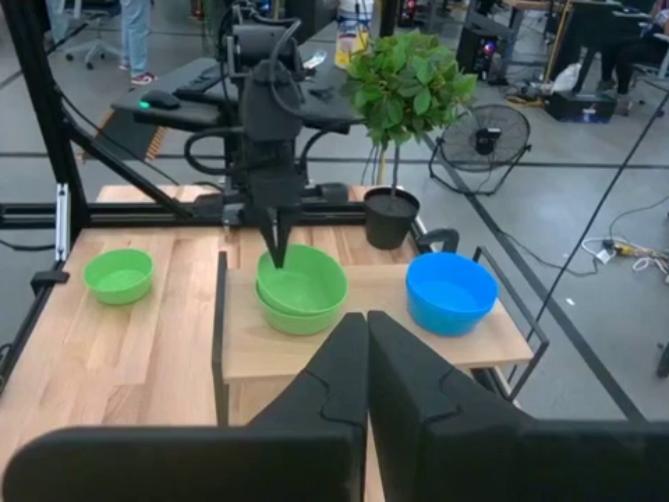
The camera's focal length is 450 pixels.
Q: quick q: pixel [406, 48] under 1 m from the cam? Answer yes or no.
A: yes
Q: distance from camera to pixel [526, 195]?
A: 2.97 m
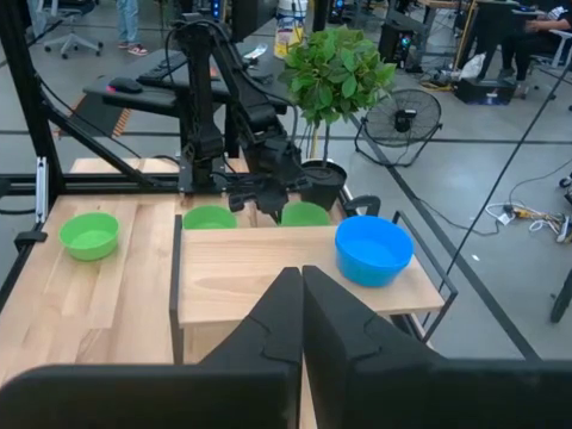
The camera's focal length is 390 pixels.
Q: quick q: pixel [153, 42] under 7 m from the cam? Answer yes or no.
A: yes
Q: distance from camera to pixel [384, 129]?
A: 2.94 m
